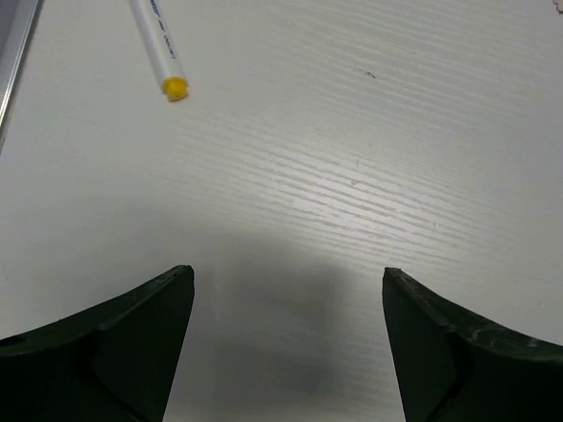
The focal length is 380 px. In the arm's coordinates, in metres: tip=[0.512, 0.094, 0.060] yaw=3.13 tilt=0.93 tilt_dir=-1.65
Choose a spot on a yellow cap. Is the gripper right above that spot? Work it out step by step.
Yellow cap: at (175, 85)
Where the gripper would land: (282, 270)
Error right in the image ~ -0.053 m
Error up in the image ~ 0.091 m
Image right, in the arm's axes = (cos(yaw), sin(yaw)) = (cos(3.13), sin(3.13)) = (-1.000, 0.012)
Image up, in the arm's axes = (-sin(yaw), cos(yaw)) = (-0.012, -1.000)
Move = error right * image right + error up * image up = -0.053 * (-1.000, 0.012) + 0.091 * (-0.012, -1.000) = (0.052, -0.092) m
Target = tip + move = (0.512, 0.094) + (0.052, -0.092) = (0.564, 0.002) m
Distance to move = sqrt(0.052**2 + (-0.092)**2) = 0.106 m
Lined up (within 0.02 m)? 0.106 >= 0.02, so no
